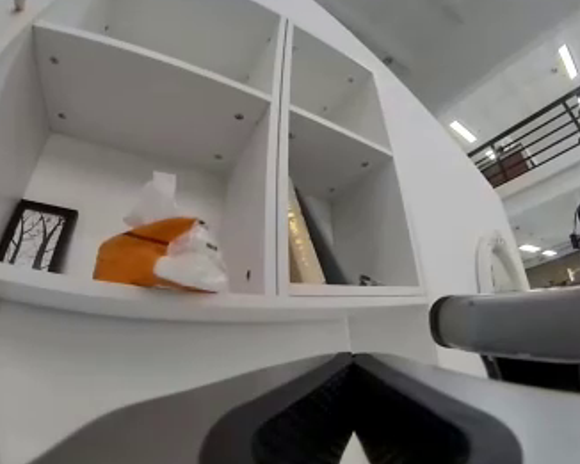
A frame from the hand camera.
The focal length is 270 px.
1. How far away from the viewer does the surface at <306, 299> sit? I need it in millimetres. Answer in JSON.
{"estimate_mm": 320}
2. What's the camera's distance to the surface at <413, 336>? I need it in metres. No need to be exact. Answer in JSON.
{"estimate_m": 0.44}
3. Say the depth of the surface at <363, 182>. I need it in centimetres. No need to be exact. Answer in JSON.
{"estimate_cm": 61}
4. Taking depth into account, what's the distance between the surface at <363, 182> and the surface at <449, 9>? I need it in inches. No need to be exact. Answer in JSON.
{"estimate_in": 140}
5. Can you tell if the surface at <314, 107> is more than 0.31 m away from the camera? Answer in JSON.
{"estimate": true}
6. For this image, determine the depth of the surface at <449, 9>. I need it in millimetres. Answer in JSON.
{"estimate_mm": 2325}
